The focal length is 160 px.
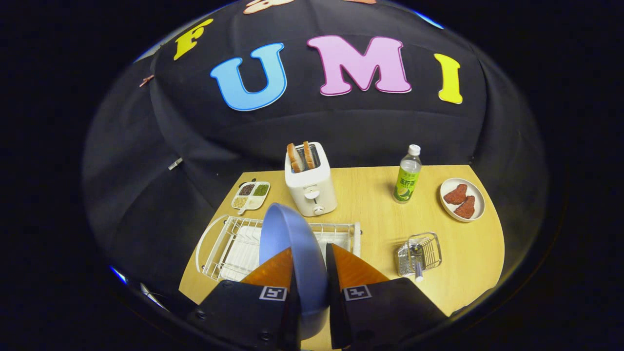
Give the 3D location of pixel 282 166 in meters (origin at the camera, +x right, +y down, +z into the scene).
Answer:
(-0.155, -0.085, 0.742)

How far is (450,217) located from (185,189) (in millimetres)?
1238

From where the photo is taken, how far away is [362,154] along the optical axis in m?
0.662

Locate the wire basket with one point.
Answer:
(420, 253)

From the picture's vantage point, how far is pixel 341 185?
0.575 metres

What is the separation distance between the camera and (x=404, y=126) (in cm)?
54.3

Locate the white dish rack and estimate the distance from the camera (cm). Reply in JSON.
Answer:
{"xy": [229, 246], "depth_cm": 41.8}

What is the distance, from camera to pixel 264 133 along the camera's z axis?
0.617 metres

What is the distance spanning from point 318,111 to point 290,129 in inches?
5.42

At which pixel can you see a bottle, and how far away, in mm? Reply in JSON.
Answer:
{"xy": [406, 175], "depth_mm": 374}

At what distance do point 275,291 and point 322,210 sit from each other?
39.2 cm

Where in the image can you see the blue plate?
(287,243)

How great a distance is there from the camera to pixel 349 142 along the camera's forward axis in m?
0.625

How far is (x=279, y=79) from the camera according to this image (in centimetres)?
44.4

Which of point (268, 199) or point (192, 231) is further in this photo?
point (192, 231)

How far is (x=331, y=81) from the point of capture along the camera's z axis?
44.3cm

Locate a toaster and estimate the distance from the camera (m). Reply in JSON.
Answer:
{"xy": [312, 183], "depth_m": 0.382}

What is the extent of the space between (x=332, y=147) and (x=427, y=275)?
0.621 m

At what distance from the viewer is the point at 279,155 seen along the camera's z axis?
69.9 centimetres

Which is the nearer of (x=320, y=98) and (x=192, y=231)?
(x=320, y=98)

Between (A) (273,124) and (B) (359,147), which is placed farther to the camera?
(B) (359,147)

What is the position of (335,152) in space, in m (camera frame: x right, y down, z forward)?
(0.084, -0.145, 0.665)
